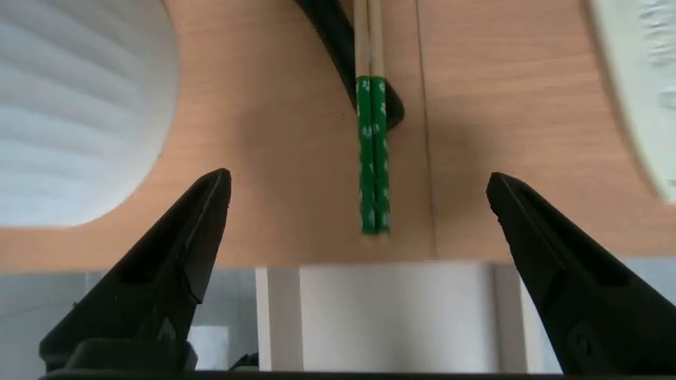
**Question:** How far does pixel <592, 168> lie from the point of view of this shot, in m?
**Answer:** Maybe 0.173 m.

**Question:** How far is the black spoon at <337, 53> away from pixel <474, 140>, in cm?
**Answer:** It comes to 8.8 cm.

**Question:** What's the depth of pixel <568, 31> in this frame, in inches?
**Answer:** Estimated at 7.1 in.

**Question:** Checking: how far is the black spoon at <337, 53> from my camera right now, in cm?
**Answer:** It's about 18.6 cm away.

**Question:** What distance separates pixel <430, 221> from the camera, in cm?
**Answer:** I'd say 18.8 cm.

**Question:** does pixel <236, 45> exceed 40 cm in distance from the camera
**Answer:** nope

